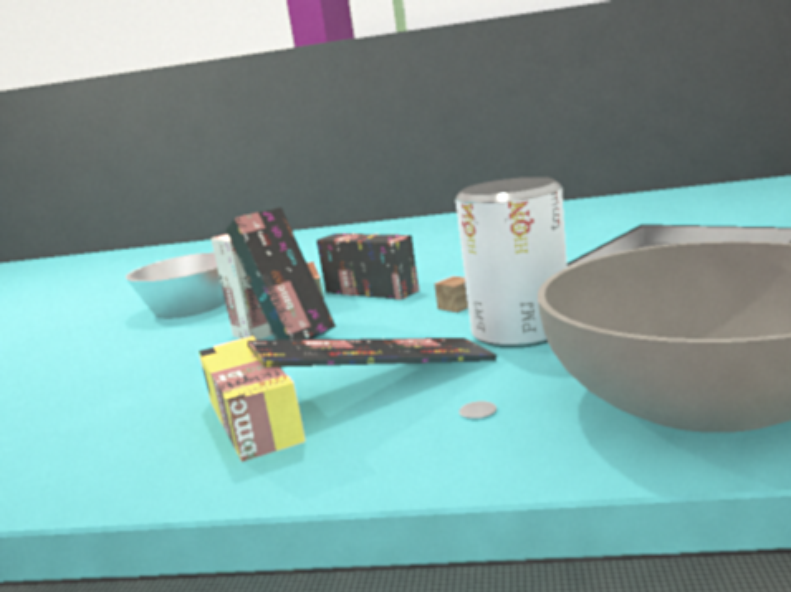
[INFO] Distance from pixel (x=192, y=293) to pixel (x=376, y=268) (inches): 7.1
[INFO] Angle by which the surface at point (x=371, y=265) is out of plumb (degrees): 0
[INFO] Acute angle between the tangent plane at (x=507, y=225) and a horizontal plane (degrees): 90
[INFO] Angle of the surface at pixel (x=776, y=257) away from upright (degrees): 4
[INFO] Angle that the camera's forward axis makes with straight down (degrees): 74
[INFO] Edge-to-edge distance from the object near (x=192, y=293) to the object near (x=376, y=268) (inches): 3.4
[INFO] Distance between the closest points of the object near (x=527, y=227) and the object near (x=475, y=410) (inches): 3.4
